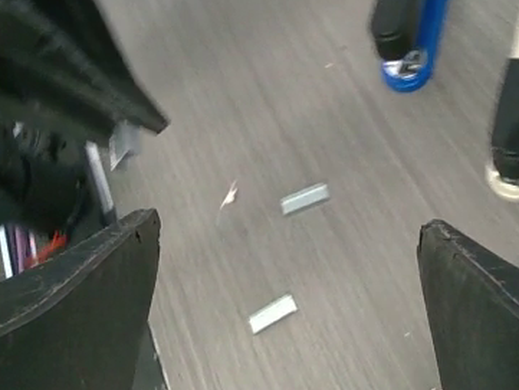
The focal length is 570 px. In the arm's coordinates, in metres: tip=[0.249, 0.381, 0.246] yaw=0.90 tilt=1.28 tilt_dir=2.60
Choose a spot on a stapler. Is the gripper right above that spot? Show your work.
Stapler: pixel (411, 7)
Spot straight below the gripper: (441, 317)
Gap right in the picture ≈ 0.009 m (as if seen from straight overhead; perspective puts the point's pixel left of the landing spot)
Gap up in the picture ≈ 0.182 m
Picture right, in the arm's axes = (cos(yaw), sin(yaw)) = (cos(0.90), sin(0.90)) = (0.622, 0.783)
Picture up, in the arm's axes = (-sin(yaw), cos(yaw)) = (-0.783, 0.622)
Move = gap right × picture right + gap up × picture up = 0.009 × (0.622, 0.783) + 0.182 × (-0.783, 0.622) = (-0.137, 0.120) m
New position = tip + move = (0.249, 0.381) + (-0.137, 0.120) = (0.112, 0.501) m
Length of the move = √((-0.137)² + 0.120²) = 0.182 m
Lined up (within 0.02 m)? 0.182 ≥ 0.02, so no
